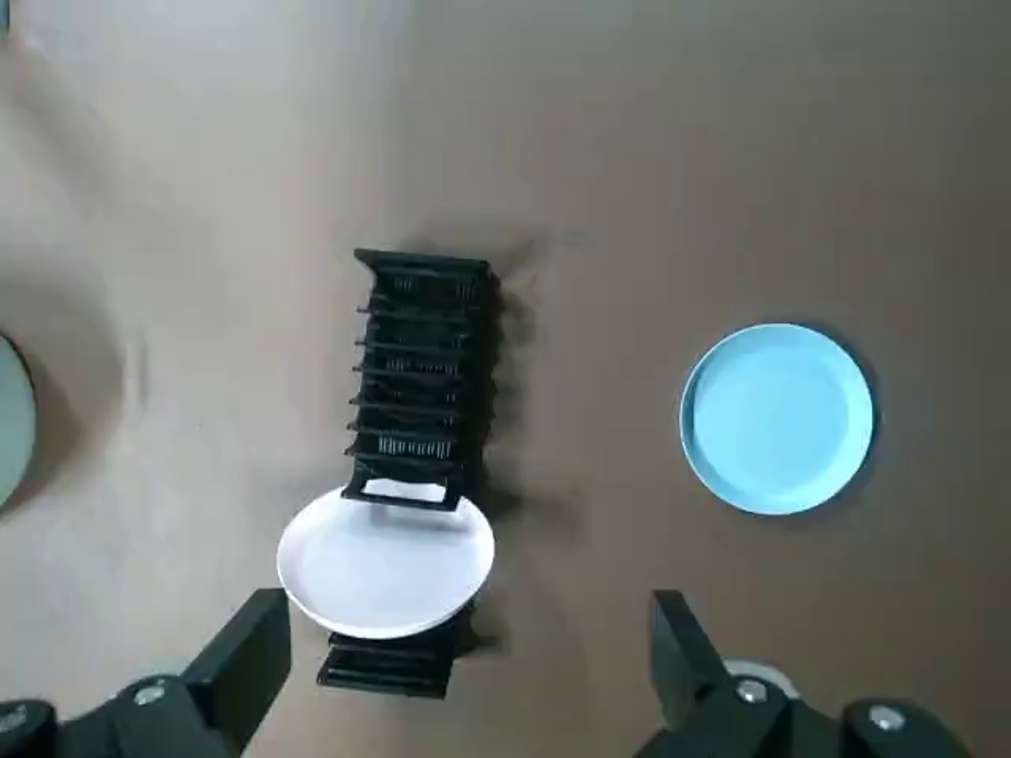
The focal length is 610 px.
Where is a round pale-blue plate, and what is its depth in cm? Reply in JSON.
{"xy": [777, 403], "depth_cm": 60.3}
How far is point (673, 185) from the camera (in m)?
0.607
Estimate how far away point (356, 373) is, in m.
0.626
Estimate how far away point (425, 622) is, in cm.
47.4
